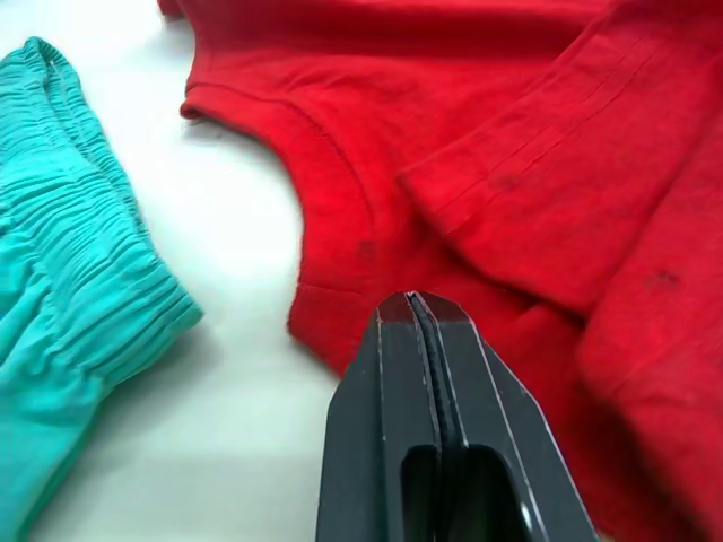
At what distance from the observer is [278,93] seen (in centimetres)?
15.4

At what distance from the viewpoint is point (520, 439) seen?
2.28 inches

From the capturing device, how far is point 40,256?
11.6cm

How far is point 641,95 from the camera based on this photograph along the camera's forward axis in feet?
0.369

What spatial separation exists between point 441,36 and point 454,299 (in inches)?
3.75

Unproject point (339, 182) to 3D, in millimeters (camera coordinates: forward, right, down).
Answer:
(125, -6, -25)

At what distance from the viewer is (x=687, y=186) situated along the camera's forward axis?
0.092m

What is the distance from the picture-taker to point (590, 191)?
0.328 ft

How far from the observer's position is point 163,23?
24.9cm

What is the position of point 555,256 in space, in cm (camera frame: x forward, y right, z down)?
(9.4, 4.1, -0.3)

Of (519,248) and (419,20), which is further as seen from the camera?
(419,20)

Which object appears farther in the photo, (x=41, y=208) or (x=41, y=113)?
(x=41, y=113)

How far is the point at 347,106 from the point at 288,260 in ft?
0.172

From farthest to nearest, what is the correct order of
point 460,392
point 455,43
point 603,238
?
point 455,43 → point 603,238 → point 460,392

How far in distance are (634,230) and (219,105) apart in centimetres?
13.9

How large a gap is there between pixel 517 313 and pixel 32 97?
0.660 ft

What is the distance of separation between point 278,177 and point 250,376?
0.244ft

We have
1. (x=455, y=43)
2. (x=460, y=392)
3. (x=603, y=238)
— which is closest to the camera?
(x=460, y=392)

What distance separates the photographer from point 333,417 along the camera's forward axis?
61mm

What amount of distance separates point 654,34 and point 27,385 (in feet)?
0.588

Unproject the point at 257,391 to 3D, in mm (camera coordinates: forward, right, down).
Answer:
(109, -26, 30)

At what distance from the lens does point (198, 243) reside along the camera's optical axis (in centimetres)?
14.1
